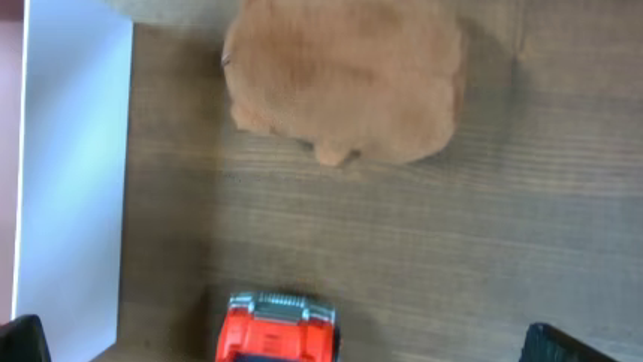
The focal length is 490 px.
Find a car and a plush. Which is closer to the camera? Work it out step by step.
Car: at (277, 350), depth ≈ 22.3 cm
Plush: at (344, 53), depth ≈ 18.2 cm
Compare the depths: 18.2 < 22.3
Closer to the camera: plush
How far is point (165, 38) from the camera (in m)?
0.28
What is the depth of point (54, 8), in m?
0.21
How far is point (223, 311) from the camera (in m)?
0.28
